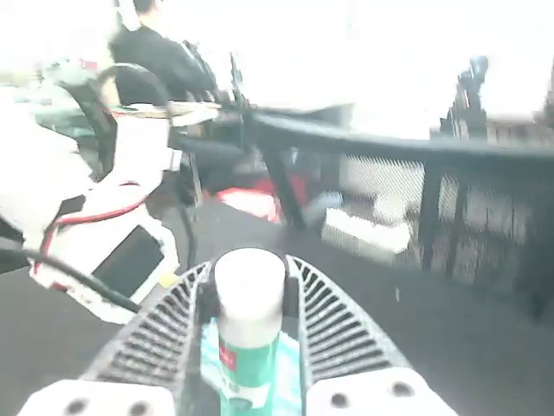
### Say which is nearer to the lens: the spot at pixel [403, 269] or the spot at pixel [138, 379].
spot at pixel [138, 379]

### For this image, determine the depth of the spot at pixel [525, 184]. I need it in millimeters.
422

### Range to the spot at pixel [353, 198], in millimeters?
601

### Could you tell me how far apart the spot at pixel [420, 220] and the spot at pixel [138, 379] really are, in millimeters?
509

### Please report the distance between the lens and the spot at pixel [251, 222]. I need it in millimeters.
701

